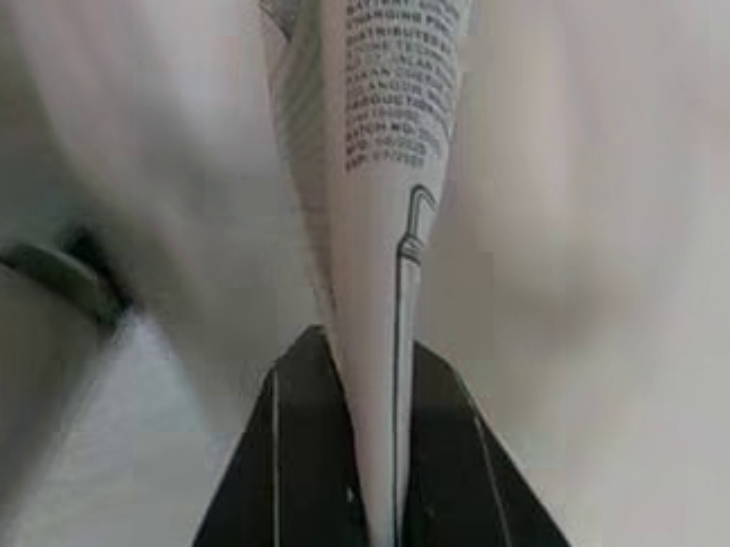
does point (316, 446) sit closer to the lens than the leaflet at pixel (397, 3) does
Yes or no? yes
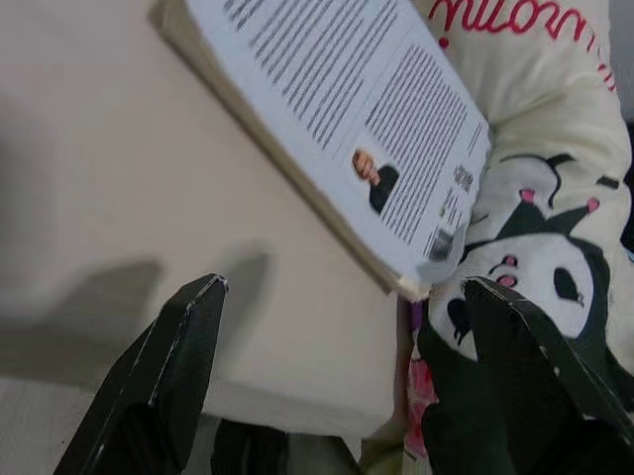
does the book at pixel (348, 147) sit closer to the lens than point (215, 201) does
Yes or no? no
